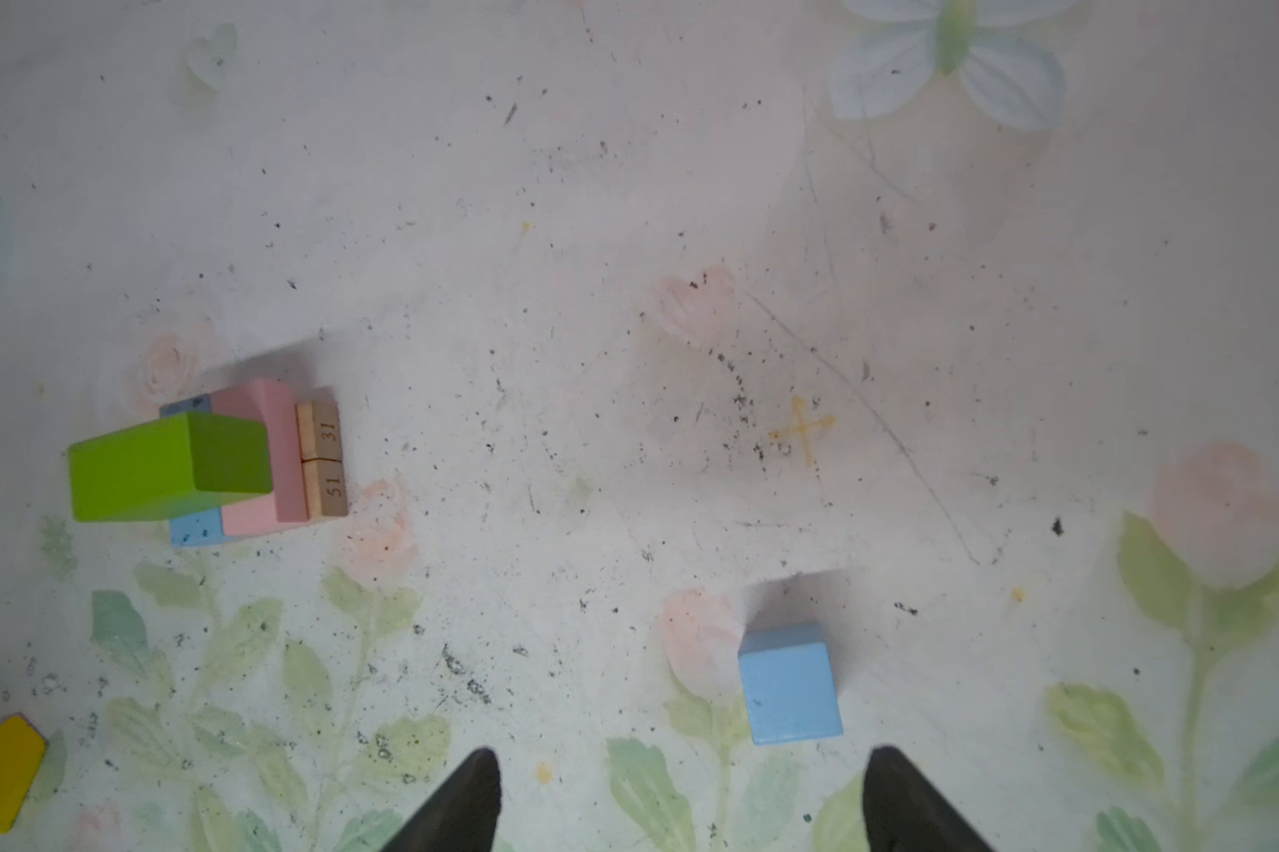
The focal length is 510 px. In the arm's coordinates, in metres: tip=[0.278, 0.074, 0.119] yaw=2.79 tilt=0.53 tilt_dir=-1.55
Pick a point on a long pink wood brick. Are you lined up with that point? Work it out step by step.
Long pink wood brick: at (288, 477)
Going straight down, the gripper lands at: (738, 626)
Offset right in the image ≈ -0.194 m
Offset up in the image ≈ 0.058 m
Image right, in the arm's axes = (cos(yaw), sin(yaw)) = (cos(2.79), sin(2.79)) = (-0.939, 0.344)
Image up, in the arm's axes = (-sin(yaw), cos(yaw)) = (-0.344, -0.939)
Move = offset right · image right + offset up · image up = -0.194 · (-0.939, 0.344) + 0.058 · (-0.344, -0.939) = (0.162, -0.121) m
Goal = tip + move = (0.278, 0.074) + (0.162, -0.121) = (0.440, -0.047) m
Distance to move = √(0.162² + (-0.121)²) = 0.202 m
Lined up (within 0.02 m)? 0.202 ≥ 0.02, so no
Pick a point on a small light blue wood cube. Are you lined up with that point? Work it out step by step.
Small light blue wood cube: at (790, 681)
Going straight down, the gripper lands at: (738, 626)
Offset right in the image ≈ 0.020 m
Offset up in the image ≈ -0.010 m
Image right, in the arm's axes = (cos(yaw), sin(yaw)) = (cos(2.79), sin(2.79)) = (-0.939, 0.344)
Image up, in the arm's axes = (-sin(yaw), cos(yaw)) = (-0.344, -0.939)
Move = offset right · image right + offset up · image up = 0.020 · (-0.939, 0.344) + (-0.010) · (-0.344, -0.939) = (-0.015, 0.016) m
Goal = tip + move = (0.278, 0.074) + (-0.015, 0.016) = (0.263, 0.090) m
Distance to move = √((-0.015)² + 0.016²) = 0.022 m
Lined up (within 0.02 m)? 0.022 ≥ 0.02, so no
